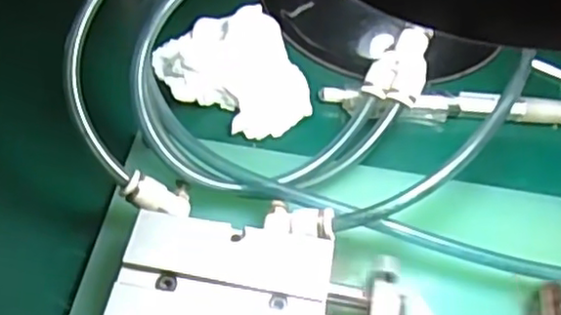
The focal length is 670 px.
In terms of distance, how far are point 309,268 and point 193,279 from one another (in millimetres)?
42

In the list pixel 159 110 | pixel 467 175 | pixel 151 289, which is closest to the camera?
pixel 151 289

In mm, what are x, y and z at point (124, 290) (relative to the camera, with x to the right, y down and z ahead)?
(-54, 46, 234)

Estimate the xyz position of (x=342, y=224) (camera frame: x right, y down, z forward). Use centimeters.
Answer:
(2.3, 2.6, 25.7)

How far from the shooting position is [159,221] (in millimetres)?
253

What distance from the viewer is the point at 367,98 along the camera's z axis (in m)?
0.30

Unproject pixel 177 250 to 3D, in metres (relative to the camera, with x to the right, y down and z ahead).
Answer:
(-0.038, 0.034, 0.246)

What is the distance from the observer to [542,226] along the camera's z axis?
0.30 m

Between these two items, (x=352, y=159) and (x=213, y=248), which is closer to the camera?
(x=213, y=248)

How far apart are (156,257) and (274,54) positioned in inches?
5.38

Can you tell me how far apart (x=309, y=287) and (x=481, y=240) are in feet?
0.31

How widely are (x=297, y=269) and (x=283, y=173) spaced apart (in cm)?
4.8

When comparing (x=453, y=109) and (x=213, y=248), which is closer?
(x=213, y=248)

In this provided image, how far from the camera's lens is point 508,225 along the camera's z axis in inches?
11.63

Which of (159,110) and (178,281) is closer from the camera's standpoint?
(178,281)

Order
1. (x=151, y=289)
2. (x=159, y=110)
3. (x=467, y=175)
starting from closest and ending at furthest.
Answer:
(x=151, y=289), (x=159, y=110), (x=467, y=175)

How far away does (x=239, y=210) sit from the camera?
0.28 metres

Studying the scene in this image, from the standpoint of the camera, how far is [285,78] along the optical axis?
324 mm

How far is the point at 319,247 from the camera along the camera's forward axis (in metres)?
0.25

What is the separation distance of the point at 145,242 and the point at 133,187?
0.02 metres

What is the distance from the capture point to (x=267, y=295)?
239 mm

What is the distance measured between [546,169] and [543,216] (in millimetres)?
30

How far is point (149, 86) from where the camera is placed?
279mm
